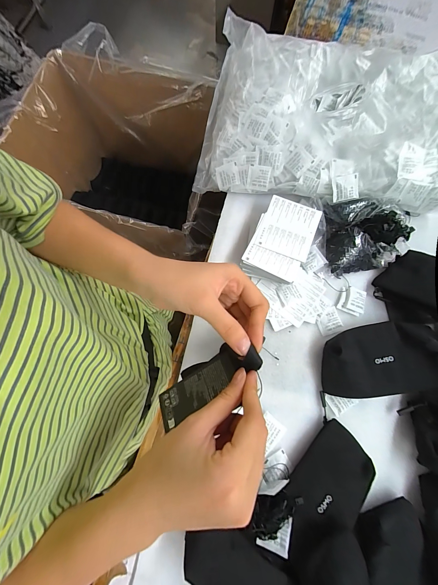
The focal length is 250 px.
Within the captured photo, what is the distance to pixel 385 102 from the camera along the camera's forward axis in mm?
474

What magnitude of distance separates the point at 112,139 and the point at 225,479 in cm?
127.8

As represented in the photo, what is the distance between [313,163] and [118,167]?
1.106m

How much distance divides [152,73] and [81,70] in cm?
24.2

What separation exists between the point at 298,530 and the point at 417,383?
0.857 ft

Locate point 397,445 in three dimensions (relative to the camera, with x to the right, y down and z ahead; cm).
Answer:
(27.9, 23.8, 38.8)

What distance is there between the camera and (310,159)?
43.3 centimetres

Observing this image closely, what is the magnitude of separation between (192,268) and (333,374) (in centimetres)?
30.8

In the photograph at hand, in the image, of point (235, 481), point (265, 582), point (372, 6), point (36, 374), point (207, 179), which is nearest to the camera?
point (235, 481)

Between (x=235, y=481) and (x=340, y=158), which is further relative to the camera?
(x=340, y=158)

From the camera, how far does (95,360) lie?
0.230 metres

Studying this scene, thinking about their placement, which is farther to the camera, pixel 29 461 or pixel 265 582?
pixel 265 582

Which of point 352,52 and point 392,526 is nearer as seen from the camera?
point 392,526

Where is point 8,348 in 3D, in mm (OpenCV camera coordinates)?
(-139, 37, 164)

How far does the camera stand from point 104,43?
72.2 centimetres

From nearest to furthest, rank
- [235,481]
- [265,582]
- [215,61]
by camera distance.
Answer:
[235,481] < [265,582] < [215,61]

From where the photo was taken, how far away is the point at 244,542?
1.034ft

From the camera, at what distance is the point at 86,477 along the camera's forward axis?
260 millimetres

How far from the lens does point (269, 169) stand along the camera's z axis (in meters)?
0.449

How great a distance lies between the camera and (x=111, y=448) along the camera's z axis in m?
0.290

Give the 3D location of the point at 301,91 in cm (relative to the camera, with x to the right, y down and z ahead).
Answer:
(15.4, -37.5, 46.5)

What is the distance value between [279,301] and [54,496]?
369mm

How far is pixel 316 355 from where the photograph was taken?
0.416 metres
